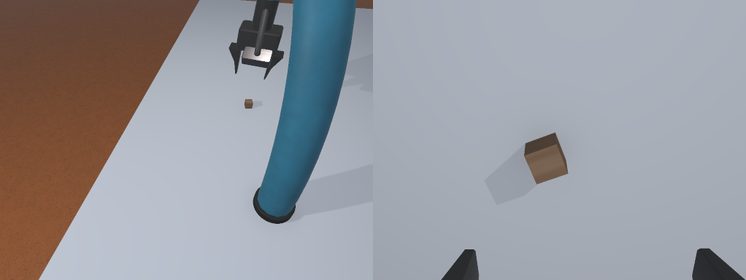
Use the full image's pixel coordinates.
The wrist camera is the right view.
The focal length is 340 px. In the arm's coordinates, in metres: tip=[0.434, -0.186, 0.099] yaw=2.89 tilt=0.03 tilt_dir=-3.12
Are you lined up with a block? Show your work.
Block: at (545, 158)
Spot straight below the gripper: (564, 144)
Error right in the image ≈ -0.013 m
Error up in the image ≈ -0.001 m
Image right, in the arm's axes = (cos(yaw), sin(yaw)) = (cos(2.89), sin(2.89)) = (-0.969, 0.249)
Image up, in the arm's axes = (-sin(yaw), cos(yaw)) = (-0.249, -0.969)
Move = error right · image right + error up · image up = -0.013 · (-0.969, 0.249) + (-0.001) · (-0.249, -0.969) = (0.013, -0.002) m
New position = tip + move = (0.434, -0.186) + (0.013, -0.002) = (0.447, -0.188) m
Length of the move = √(0.013² + (-0.002)²) = 0.013 m
Lined up (within 0.02 m)? 0.013 < 0.02, so yes
